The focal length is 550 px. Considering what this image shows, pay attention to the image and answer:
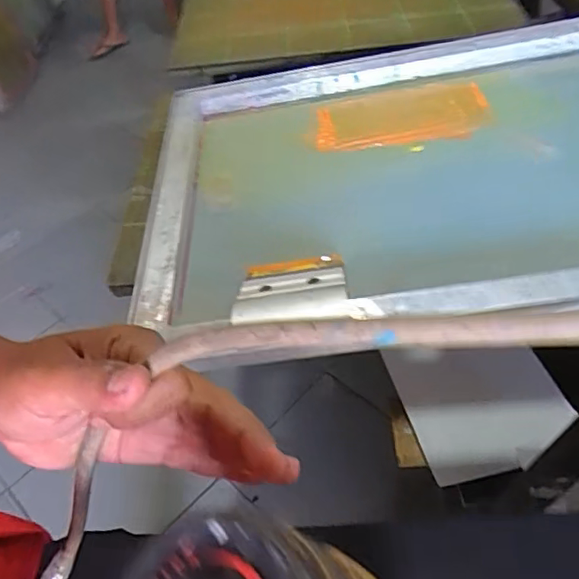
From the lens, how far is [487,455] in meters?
1.065

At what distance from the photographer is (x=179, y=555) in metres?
0.168

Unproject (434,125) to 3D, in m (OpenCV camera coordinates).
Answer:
(0.177, -0.200, 0.667)

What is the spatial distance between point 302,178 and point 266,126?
0.358ft

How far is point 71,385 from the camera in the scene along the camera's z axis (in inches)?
8.37

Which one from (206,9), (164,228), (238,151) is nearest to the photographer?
(164,228)

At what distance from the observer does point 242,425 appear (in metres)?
0.228

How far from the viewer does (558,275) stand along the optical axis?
46.4cm

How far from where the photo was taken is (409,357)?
1.178 meters

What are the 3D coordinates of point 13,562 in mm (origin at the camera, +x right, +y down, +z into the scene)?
(-242, 240, 480)

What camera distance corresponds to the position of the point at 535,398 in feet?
3.633

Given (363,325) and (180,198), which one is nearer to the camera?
(363,325)

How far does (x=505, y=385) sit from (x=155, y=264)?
848 millimetres

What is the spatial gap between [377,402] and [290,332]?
3.345ft

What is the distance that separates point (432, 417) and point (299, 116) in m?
0.701

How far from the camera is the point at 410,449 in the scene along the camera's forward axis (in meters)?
1.102

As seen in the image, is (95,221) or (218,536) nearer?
(218,536)

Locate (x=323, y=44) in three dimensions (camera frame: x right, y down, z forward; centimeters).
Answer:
(5.8, -41.8, 93.6)

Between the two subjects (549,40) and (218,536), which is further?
(549,40)

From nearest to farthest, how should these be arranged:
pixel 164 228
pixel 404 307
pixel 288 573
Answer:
pixel 288 573
pixel 404 307
pixel 164 228

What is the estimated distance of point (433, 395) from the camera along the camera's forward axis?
118.5 cm

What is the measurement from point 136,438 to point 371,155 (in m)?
0.492

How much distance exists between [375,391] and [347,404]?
0.068 meters
